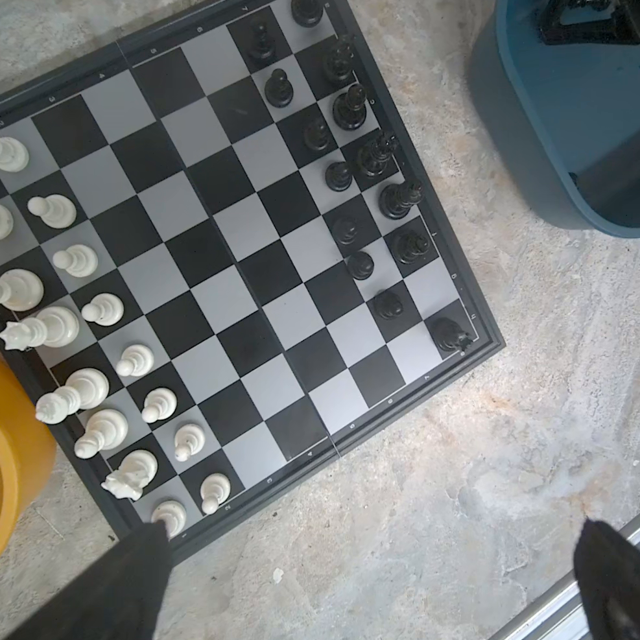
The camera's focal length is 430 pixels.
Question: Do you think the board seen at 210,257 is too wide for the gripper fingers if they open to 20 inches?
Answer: no

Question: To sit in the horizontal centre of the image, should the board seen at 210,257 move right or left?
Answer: right

